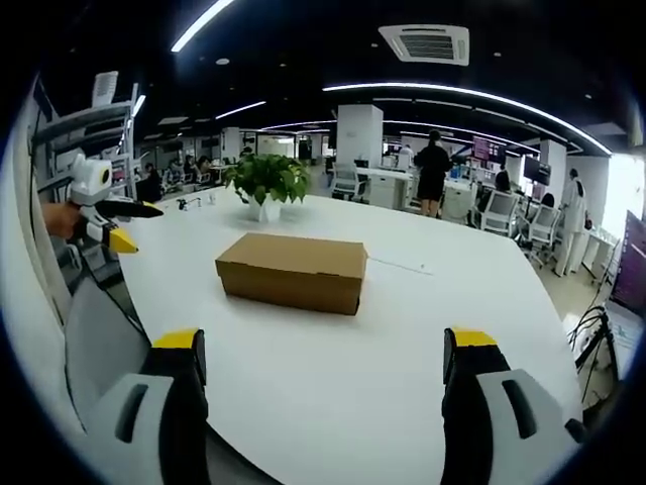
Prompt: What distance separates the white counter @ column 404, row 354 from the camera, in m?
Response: 0.30 m

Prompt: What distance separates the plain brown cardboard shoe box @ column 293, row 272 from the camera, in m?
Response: 0.38 m

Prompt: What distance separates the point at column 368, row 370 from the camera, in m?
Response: 0.28 m

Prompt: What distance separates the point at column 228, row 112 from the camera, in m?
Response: 4.75 m

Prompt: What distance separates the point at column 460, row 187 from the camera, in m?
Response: 2.58 m

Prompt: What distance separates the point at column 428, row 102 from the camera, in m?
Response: 3.96 m

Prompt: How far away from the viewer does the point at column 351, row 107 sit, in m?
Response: 4.97 m

